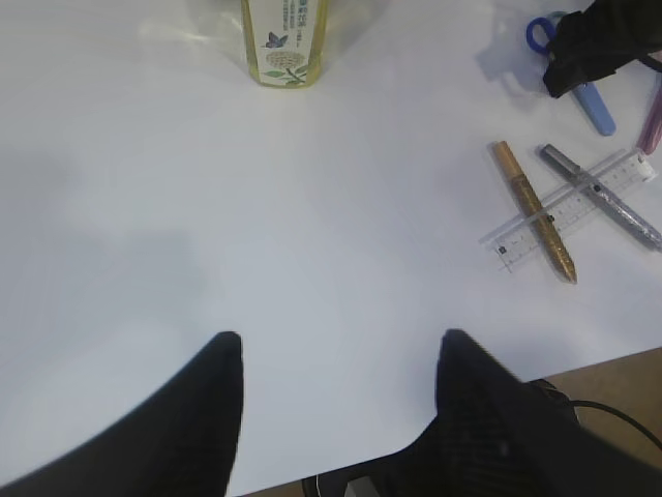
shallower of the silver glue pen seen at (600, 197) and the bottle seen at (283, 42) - the bottle
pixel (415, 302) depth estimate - 40.2 centimeters
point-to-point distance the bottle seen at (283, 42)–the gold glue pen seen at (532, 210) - 23.7 centimeters
